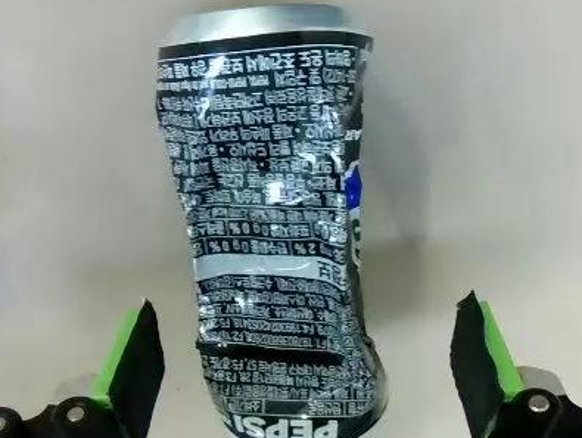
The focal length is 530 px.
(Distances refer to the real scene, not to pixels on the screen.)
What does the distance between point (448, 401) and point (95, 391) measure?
13.9 centimetres

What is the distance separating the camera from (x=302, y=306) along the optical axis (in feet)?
0.375

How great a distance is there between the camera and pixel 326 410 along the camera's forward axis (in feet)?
0.403

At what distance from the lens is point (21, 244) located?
0.164m

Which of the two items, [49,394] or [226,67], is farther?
[49,394]

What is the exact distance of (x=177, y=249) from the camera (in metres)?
0.167

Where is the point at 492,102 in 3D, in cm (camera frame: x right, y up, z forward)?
(6.3, 3.5, 15.5)

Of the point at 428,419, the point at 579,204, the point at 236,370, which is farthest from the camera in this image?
the point at 428,419

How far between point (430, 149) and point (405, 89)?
20mm

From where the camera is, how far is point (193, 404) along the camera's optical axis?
187 millimetres

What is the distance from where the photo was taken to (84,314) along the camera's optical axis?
0.173 metres

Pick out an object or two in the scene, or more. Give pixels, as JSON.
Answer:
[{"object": "dented silver-black can", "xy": [270, 214]}]

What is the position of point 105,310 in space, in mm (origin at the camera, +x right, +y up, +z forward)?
(-63, -32, 173)

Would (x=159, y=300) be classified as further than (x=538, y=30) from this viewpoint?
Yes

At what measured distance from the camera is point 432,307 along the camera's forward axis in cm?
17.7

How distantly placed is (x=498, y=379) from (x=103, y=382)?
3.21 inches

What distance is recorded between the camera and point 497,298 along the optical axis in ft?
0.583

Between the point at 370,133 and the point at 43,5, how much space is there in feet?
0.351
